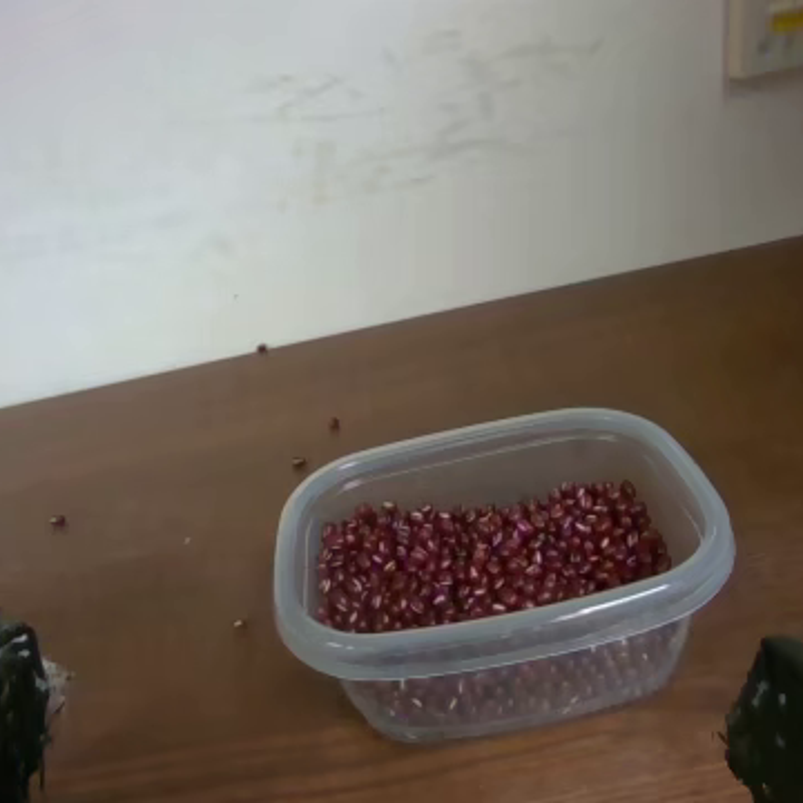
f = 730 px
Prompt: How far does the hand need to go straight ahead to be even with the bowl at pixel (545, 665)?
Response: 11.0 cm

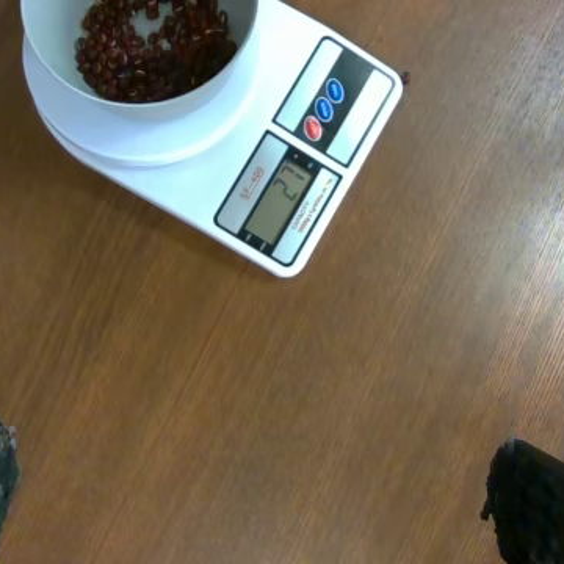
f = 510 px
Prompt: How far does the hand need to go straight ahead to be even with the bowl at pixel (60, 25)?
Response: 24.6 cm

